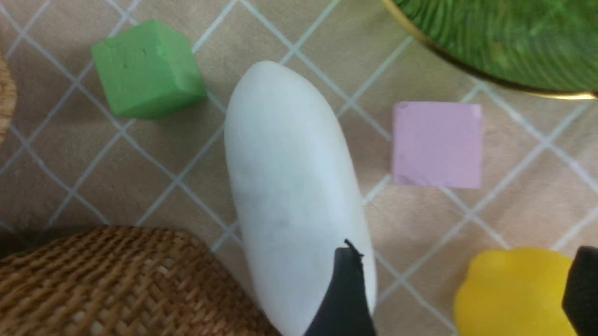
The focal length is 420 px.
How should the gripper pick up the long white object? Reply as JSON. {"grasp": "close the fingers across its narrow middle", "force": "gentle"}
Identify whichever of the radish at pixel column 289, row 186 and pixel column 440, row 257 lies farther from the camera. pixel column 440, row 257
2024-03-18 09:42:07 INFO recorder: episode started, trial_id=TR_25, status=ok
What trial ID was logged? The logged trial ID is TR_25.
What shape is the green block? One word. Cube
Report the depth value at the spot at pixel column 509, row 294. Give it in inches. 6.3
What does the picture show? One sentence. A long white object lies on a tiled surface among a green block, a pink block, a yellow object, a woven basket and a green dish, with dark gripper fingers at the bottom edge.
